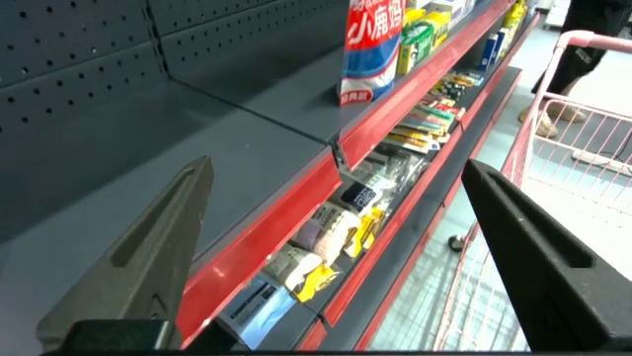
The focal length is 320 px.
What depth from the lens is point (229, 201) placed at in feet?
0.978

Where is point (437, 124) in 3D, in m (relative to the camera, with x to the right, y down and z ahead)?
(0.424, -0.206, 1.102)

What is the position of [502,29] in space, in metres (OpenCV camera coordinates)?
(0.849, -0.697, 1.442)

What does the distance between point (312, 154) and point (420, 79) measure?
270 millimetres

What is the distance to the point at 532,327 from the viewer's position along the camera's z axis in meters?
0.090

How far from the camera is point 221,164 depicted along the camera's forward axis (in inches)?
13.40

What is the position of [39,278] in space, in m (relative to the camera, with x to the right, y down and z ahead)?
(-0.218, 0.074, 0.260)

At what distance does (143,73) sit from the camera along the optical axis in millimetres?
501

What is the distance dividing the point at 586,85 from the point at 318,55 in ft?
9.505

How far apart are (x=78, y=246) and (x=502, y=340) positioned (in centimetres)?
130.6

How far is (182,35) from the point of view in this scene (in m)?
0.529

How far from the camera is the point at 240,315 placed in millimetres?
621

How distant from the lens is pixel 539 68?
8.776ft

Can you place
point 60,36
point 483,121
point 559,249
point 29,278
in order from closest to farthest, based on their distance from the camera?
point 559,249 < point 29,278 < point 60,36 < point 483,121

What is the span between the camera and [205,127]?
39.8 centimetres

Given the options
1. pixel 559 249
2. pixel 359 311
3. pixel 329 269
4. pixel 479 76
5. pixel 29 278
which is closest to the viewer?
pixel 559 249

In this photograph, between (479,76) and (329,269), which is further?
(479,76)

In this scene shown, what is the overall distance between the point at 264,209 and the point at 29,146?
33.2 centimetres

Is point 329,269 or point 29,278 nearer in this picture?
point 29,278

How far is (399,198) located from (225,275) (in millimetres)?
696

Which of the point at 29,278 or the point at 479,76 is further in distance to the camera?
the point at 479,76

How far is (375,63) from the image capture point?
0.383m

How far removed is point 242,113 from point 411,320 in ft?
3.511
